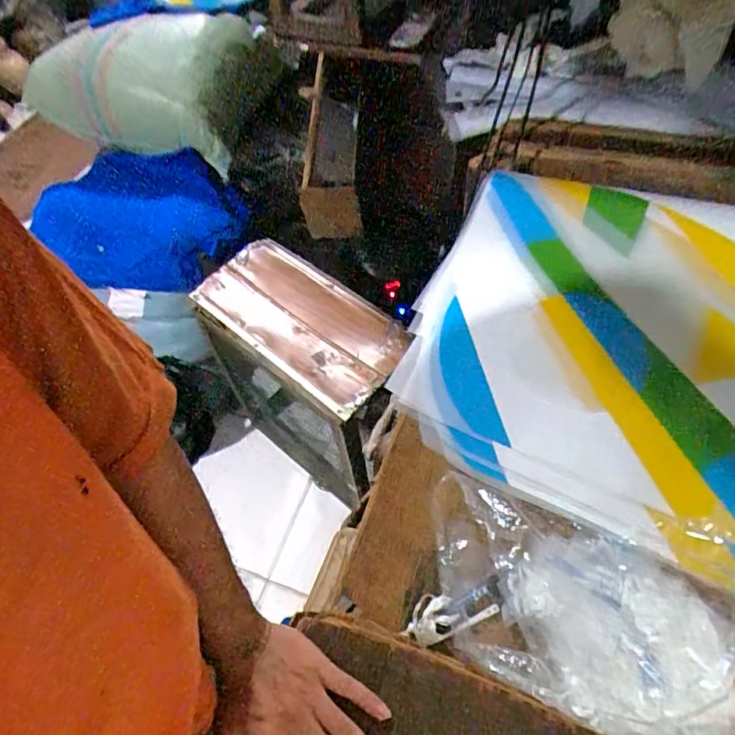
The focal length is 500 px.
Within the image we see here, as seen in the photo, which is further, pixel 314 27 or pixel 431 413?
pixel 314 27

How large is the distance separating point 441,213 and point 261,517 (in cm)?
102.6

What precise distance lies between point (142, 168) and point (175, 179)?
11.6 centimetres

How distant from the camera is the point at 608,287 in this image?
2.387ft

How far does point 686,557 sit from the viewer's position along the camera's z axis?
51.5 centimetres

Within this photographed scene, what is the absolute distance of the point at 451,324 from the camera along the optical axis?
685 millimetres

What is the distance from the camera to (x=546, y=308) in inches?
27.77

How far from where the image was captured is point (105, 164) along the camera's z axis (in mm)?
1336

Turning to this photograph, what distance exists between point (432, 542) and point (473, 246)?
1.404 ft

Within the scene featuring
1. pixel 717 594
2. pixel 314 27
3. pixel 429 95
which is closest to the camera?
pixel 717 594

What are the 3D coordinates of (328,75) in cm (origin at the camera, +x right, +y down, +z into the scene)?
(-10.0, -74.0, 127.8)

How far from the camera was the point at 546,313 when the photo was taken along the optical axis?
706 millimetres

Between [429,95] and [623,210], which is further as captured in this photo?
[429,95]

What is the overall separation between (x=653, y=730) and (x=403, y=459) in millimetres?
337

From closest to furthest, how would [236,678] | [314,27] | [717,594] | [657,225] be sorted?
[236,678]
[717,594]
[657,225]
[314,27]

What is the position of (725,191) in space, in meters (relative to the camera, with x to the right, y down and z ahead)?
(0.598, -0.294, 0.858)

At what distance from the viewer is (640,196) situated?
2.353 ft

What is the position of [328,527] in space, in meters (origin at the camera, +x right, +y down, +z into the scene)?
(-0.113, 0.456, 1.432)

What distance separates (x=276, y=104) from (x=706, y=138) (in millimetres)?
1004

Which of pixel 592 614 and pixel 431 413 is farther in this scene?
pixel 431 413

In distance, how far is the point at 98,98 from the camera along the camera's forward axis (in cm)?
125.3

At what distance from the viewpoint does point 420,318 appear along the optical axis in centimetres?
70.9

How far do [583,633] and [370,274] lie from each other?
44.09 inches
